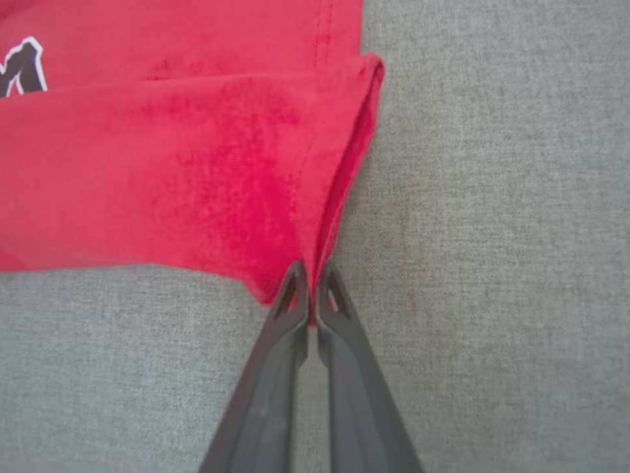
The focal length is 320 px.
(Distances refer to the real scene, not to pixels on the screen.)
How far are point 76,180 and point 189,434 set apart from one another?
10.4 cm

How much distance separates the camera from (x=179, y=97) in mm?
124

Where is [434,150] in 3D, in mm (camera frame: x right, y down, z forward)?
(43, -31, 114)

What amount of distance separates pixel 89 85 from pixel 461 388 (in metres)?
0.179

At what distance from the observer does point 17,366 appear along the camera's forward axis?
0.130 m

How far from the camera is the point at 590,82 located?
0.110 m

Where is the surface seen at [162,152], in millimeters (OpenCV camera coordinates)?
(-57, -32, 121)

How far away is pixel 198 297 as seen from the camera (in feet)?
0.393

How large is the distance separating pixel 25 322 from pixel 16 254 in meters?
0.029

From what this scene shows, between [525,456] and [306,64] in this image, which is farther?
[306,64]

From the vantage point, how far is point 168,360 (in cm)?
11.8

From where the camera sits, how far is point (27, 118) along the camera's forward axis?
131 millimetres

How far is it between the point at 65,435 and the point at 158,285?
0.069 m

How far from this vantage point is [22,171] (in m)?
0.131

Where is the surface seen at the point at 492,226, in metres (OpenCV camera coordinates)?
(0.060, -0.003, 0.106)

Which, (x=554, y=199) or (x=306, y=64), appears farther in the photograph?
(x=306, y=64)

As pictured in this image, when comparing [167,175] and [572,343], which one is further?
[167,175]

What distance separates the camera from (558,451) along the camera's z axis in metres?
0.092

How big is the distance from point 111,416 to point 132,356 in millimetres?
23

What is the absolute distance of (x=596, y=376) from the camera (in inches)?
3.69

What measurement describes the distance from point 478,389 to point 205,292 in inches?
3.84
